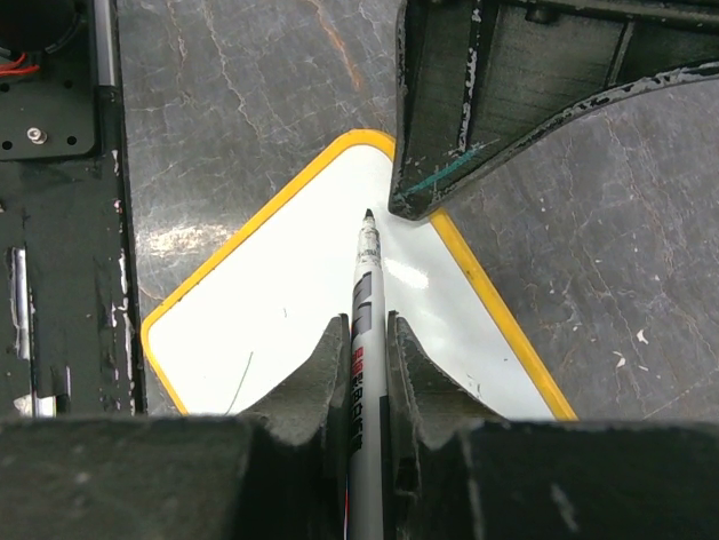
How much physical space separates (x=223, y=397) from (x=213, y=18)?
0.884ft

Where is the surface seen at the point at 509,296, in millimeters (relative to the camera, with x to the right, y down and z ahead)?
(108, 19, 351)

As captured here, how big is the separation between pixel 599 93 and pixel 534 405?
118mm

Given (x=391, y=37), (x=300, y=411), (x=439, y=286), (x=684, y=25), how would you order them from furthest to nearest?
1. (x=391, y=37)
2. (x=439, y=286)
3. (x=684, y=25)
4. (x=300, y=411)

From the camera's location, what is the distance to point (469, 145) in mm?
157

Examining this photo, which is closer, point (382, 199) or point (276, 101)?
point (382, 199)

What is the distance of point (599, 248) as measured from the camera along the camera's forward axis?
36.1cm

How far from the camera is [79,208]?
0.337 meters

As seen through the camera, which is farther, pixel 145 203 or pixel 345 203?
pixel 145 203

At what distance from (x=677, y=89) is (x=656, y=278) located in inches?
6.08

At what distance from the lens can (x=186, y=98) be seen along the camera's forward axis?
35.3cm

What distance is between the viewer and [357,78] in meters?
0.364

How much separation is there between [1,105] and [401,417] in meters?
0.374

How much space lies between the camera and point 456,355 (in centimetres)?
19.6

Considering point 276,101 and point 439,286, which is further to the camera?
point 276,101

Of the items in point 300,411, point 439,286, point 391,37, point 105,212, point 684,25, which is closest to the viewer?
point 300,411

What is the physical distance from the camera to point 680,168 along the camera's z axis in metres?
0.374

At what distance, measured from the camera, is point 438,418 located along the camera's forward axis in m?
0.075

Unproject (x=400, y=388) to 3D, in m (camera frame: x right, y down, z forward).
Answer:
(0.008, 0.022, 0.091)

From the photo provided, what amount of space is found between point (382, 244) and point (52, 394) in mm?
256

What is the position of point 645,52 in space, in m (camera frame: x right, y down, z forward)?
(0.070, -0.053, 0.117)

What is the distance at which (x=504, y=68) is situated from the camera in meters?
0.140

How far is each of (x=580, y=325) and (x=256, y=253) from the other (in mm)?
246
